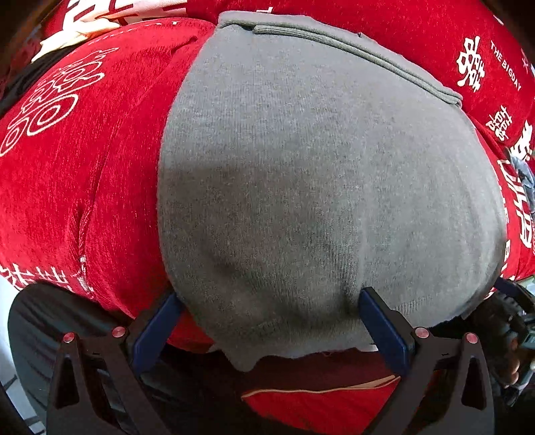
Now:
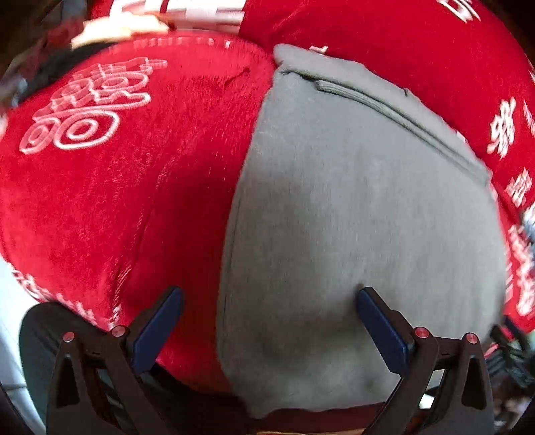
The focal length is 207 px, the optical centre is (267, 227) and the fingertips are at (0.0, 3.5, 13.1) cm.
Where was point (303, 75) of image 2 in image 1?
[240, 24]
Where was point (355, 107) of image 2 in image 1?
[294, 41]
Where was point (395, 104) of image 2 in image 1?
[337, 35]
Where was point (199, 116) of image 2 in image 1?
[149, 78]
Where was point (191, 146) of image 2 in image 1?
[140, 100]
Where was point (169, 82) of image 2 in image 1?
[120, 60]
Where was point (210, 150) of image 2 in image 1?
[156, 99]
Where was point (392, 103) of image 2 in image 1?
[333, 34]
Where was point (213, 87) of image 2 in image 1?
[160, 55]
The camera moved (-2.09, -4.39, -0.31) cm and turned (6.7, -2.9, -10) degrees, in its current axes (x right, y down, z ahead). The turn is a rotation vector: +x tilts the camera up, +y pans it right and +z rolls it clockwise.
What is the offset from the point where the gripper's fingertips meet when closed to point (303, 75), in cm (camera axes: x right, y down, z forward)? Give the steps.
Same point in image 1: (240, 24)
Lens distortion: too large to triangulate
Estimated depth ≈ 17.2 cm
Right of the camera ≈ 3.8 cm
Down from the camera ≈ -16.1 cm
Offset = (right, down, depth) − fingertips = (3.8, -16.1, 17.2) − (0.0, 3.5, 13.1) = (3.8, -19.6, 4.1) cm
Would the fingertips close on that exact spot? no
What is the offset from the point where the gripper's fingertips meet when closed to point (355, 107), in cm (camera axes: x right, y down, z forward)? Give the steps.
Same point in image 1: (294, 41)
Lens distortion: large, but it mostly cancels out here
Without the rotation = (294, 41) rotated by (-6.7, 2.9, 10) degrees = (329, 86)
Disparity in x = 329 − 355 = -26 px
Pixels from centre = 329 − 267 = 62 px
Depth = (focal length × move right − pixels from centre × move ahead) / disparity = (207 × (-2.09) − 62 × (-0.31)) / (-26) = (-432.63 − (-19.22)) / (-26) = -413.41 / (-26) = 15.9 cm
Right of the camera ≈ 8.3 cm
Down from the camera ≈ -11.4 cm
Offset = (right, down, depth) − fingertips = (8.3, -11.4, 15.9) − (0.0, 3.5, 13.1) = (8.3, -14.9, 2.8) cm
Would the fingertips close on that exact spot? no
